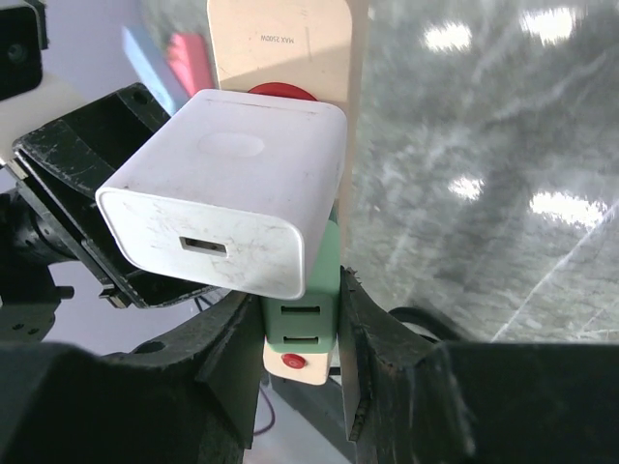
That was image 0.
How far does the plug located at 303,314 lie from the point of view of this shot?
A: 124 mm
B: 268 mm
A: 124 mm
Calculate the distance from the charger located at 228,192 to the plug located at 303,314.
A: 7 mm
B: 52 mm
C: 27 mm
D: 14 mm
B: 52 mm
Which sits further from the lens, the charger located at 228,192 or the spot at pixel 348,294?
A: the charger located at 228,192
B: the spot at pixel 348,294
B: the spot at pixel 348,294
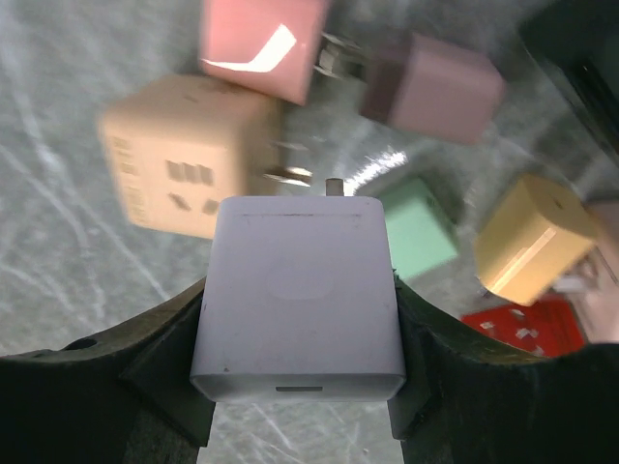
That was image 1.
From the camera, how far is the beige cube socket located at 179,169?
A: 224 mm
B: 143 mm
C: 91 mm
B: 143 mm
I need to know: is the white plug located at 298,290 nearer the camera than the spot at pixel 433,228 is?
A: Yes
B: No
A: Yes
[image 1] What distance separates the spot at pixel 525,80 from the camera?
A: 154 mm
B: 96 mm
A: 154 mm
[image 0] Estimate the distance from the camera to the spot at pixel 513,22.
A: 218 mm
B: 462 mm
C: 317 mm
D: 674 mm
A: 218 mm
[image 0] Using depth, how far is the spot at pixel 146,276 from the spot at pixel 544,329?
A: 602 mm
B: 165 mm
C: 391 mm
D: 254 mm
D: 254 mm
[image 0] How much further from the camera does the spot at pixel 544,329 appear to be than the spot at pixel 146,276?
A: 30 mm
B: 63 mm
B: 63 mm
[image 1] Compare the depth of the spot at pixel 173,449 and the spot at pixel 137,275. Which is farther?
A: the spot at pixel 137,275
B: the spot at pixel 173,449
A: the spot at pixel 137,275
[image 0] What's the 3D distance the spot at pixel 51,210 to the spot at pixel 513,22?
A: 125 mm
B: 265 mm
B: 265 mm
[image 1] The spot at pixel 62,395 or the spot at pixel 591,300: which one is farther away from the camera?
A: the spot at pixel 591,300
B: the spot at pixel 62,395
A: the spot at pixel 591,300
